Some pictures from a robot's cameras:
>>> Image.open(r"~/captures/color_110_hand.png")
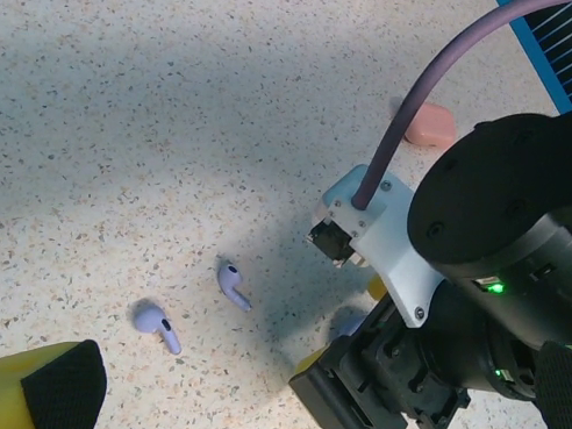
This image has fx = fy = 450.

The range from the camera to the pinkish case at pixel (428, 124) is 415 millimeters.
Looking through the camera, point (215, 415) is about 272 millimeters away.
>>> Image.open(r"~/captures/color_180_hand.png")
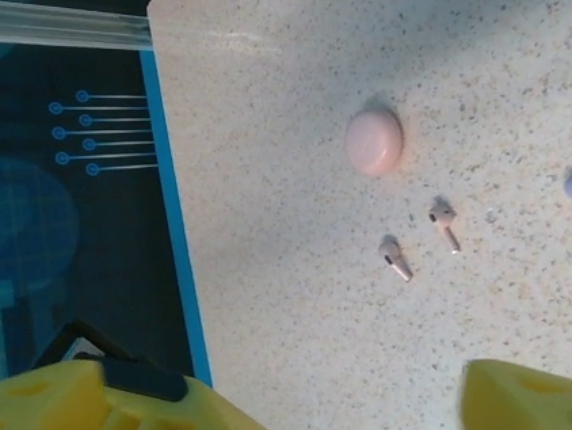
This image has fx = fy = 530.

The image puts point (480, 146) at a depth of 328 millimeters.
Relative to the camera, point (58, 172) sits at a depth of 715 millimeters.
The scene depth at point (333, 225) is 453 millimeters.
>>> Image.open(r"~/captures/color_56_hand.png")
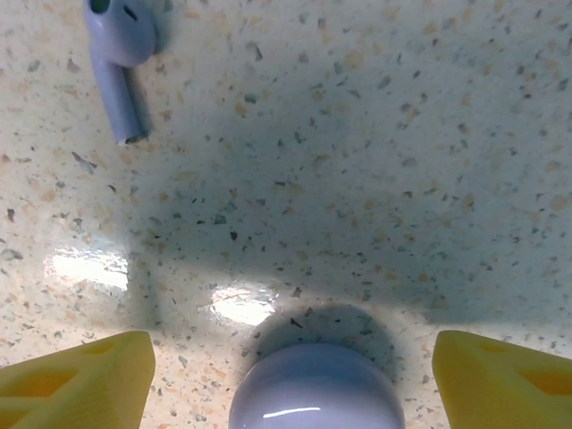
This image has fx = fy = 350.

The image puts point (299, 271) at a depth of 97 millimeters.
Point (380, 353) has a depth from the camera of 105 millimeters.
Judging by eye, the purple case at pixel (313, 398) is 90 millimeters from the camera.
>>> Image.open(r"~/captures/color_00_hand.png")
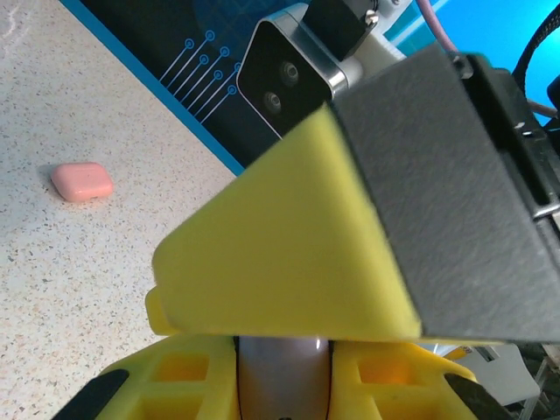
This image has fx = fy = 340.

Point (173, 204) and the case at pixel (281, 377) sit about 440 millimeters from each other.
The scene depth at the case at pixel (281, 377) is 66 millimeters.
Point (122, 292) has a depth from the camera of 345 millimeters.
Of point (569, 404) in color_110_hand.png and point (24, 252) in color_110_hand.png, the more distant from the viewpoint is point (24, 252) in color_110_hand.png.
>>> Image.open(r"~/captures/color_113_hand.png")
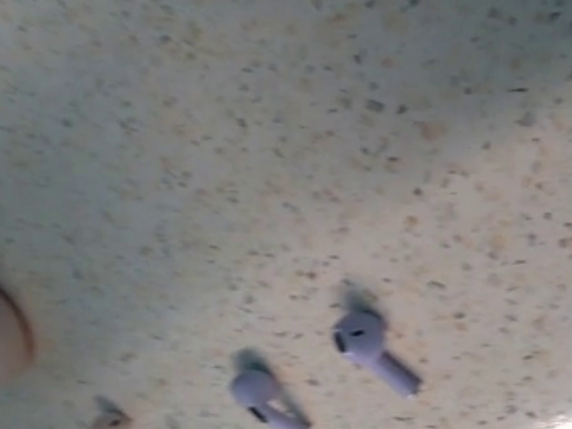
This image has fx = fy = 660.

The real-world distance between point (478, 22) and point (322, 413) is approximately 137 millimeters.
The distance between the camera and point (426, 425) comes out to 200 millimeters.
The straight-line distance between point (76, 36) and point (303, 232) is 99 millimeters.
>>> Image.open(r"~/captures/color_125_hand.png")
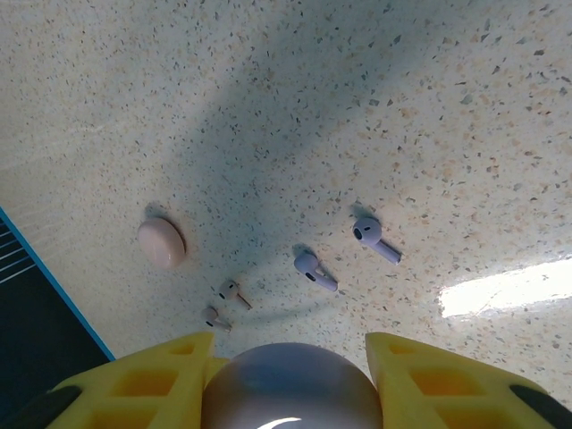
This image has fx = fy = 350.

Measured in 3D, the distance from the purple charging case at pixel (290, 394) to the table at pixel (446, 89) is 135 millimeters.
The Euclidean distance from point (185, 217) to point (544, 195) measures 244 millimeters.
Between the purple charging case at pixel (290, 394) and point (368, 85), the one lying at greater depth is point (368, 85).
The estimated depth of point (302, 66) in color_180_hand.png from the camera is 466 millimeters.
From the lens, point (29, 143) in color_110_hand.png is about 274 millimeters away.
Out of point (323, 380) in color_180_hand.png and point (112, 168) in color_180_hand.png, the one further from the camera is point (112, 168) in color_180_hand.png.
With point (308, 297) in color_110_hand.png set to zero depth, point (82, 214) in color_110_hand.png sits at -50 millimeters.
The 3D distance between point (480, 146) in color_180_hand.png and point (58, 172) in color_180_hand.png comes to 579 millimeters.
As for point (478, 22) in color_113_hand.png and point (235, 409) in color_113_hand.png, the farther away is point (235, 409) in color_113_hand.png.
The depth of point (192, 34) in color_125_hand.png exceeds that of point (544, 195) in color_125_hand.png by 63 millimeters.
